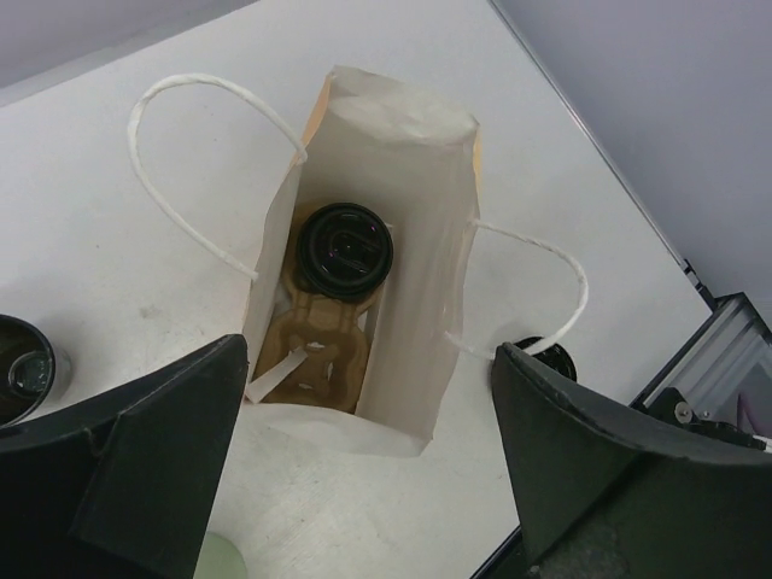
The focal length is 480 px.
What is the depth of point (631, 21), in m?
0.603
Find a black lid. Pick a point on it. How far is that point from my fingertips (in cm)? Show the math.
Where the fingertips would meet: at (367, 349), depth ≈ 14.9 cm
Black lid: at (344, 241), depth ≈ 42.8 cm
Ahead = object depth - fingertip depth = 42.8 - 14.9 = 27.9 cm
Right of the fingertips ≈ -3.0 cm
Down from the fingertips ≈ -6.5 cm
Distance = √(ahead² + right² + down²) = √(27.9² + (-3.0)² + (-6.5)²) = 28.8 cm
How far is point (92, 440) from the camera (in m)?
0.073
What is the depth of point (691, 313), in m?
0.687
